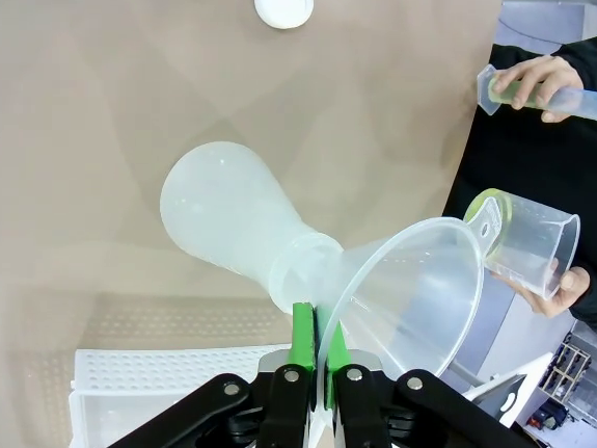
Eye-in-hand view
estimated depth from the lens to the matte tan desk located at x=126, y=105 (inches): 10.6
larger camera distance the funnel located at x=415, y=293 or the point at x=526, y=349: point at x=526, y=349
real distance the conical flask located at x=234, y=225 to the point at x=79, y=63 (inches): 7.1
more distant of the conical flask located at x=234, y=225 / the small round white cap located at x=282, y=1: small round white cap
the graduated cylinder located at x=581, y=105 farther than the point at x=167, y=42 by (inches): 2.1
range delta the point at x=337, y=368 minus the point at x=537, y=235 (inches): -9.5
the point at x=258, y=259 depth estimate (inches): 8.1
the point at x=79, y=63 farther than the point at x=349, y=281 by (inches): 4.5
